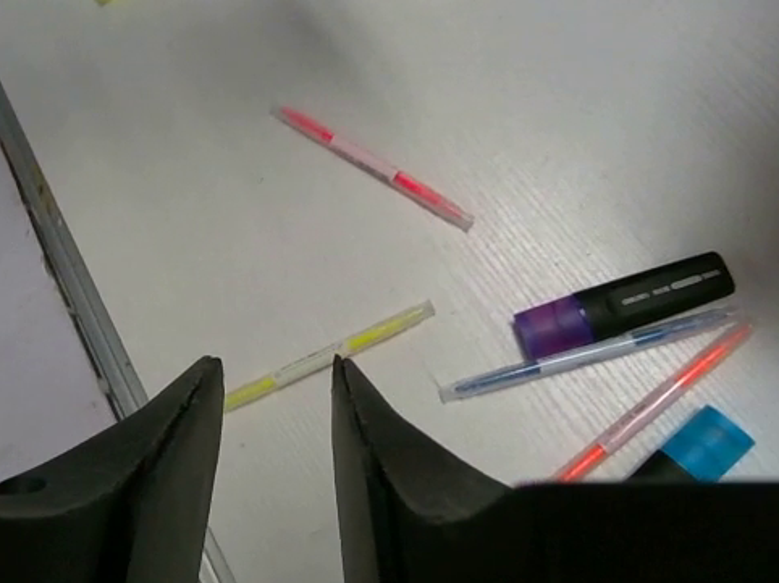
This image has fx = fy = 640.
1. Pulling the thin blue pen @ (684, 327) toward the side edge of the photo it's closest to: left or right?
right
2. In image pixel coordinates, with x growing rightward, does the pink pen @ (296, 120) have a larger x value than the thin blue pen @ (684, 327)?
no
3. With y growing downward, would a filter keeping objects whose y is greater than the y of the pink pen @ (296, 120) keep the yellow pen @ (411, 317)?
yes
